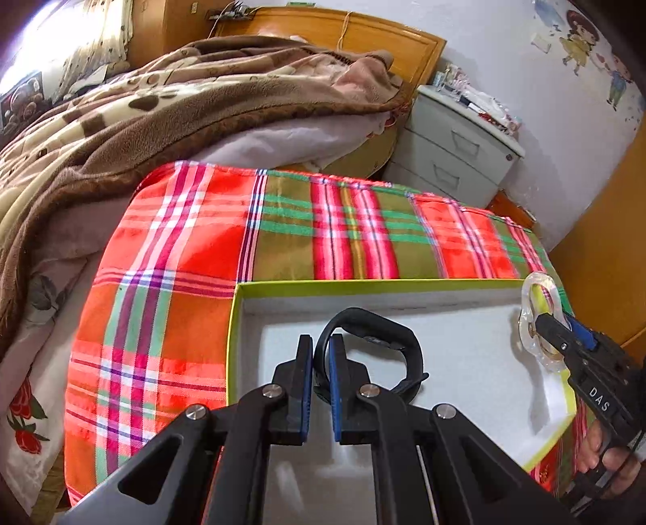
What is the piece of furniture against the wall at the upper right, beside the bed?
It is a pale grey nightstand with drawers.
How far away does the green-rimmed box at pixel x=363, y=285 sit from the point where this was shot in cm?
Roughly 14.2 cm from the viewpoint.
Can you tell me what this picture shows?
In a bedroom, a black gripper holds a black band over a shallow white box with a green rim, set on a plaid cloth near a bed with a brown blanket.
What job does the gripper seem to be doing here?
Handling a black band over a box
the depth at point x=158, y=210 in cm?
17.2 cm.
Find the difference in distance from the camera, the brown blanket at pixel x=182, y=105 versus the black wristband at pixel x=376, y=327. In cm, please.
12.2 cm behind.
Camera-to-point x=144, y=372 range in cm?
10.7 cm, roughly.
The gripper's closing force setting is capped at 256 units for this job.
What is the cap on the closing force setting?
256 units
